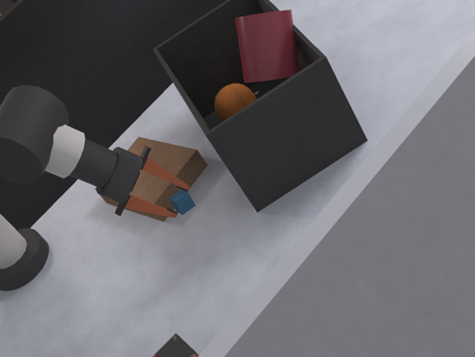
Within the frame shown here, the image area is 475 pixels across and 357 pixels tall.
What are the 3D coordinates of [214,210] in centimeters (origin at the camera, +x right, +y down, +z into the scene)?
(-3.6, 5.0, 130.2)

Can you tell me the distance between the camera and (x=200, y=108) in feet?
4.820

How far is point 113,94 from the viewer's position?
171.2 centimetres

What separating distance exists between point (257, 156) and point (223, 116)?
0.192 meters

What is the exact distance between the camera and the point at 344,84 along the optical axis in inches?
53.85

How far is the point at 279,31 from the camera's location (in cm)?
121.2

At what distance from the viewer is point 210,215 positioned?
1298 millimetres

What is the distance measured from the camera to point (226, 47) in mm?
1421

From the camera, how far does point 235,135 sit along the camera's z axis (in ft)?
3.820

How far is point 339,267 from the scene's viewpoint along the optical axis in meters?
0.667

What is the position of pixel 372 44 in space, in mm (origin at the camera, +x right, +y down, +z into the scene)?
(230, -227, 1407)

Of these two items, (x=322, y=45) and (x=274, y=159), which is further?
(x=322, y=45)

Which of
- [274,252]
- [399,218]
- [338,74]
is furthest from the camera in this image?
[338,74]

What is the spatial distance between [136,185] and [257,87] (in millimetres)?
285

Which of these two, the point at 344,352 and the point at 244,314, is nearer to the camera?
the point at 244,314

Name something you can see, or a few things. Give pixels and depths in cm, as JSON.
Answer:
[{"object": "mug", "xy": [267, 46], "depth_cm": 121.2}]

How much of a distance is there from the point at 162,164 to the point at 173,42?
0.206m

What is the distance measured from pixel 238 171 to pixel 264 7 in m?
0.322
